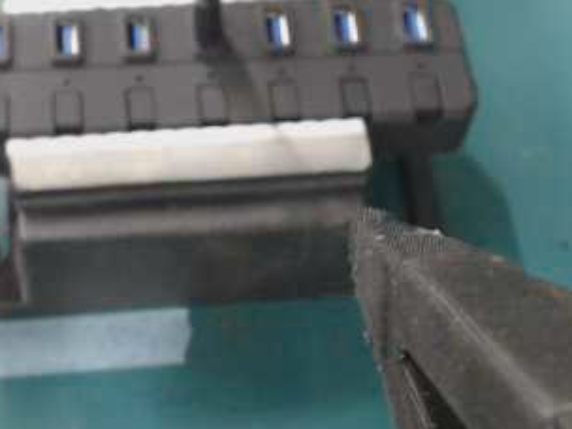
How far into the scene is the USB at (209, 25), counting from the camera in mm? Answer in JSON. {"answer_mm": 349}
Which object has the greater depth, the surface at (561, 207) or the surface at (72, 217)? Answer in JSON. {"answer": "surface at (561, 207)"}
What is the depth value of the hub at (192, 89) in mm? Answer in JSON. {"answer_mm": 350}
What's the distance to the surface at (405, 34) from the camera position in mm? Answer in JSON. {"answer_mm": 367}
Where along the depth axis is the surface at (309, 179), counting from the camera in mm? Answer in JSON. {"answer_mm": 344}
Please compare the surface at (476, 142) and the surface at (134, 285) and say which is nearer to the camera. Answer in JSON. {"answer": "surface at (134, 285)"}
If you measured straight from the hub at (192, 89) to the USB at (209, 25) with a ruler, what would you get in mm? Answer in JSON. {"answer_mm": 19}
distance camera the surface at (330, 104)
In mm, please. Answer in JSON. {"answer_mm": 353}
